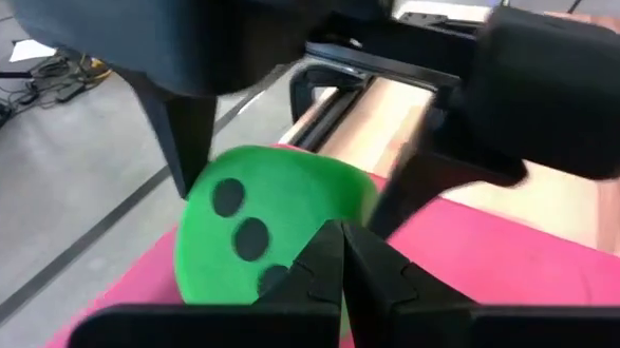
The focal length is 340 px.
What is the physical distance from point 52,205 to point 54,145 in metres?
0.551

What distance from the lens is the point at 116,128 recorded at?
2016 mm

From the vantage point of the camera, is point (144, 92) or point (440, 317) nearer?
point (440, 317)

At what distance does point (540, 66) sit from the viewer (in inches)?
2.80

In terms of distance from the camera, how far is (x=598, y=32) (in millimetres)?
83

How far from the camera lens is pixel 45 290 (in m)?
1.243

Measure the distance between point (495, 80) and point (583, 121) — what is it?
2.0 cm

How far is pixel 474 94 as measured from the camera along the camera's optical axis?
0.080 metres

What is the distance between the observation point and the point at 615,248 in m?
0.221

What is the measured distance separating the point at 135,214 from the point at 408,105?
1438 millimetres

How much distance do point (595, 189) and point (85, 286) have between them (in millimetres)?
1485

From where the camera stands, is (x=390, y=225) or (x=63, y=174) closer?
(x=390, y=225)

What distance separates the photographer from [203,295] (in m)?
0.142

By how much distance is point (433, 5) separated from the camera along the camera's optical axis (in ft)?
1.722

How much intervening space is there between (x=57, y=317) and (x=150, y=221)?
447 mm

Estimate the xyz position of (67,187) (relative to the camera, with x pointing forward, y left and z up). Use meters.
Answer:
(1.667, 1.194, -0.065)

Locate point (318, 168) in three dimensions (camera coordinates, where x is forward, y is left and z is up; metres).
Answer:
(0.147, -0.004, 0.002)

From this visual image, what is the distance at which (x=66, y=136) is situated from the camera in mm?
2002

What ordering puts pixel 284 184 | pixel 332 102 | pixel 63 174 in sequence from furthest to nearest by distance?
pixel 63 174 → pixel 332 102 → pixel 284 184

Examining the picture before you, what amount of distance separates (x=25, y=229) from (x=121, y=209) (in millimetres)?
419

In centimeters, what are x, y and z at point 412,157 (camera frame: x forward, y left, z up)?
(9.7, -2.9, 0.5)

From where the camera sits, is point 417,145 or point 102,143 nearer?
point 417,145

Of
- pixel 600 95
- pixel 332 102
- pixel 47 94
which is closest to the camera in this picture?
pixel 600 95
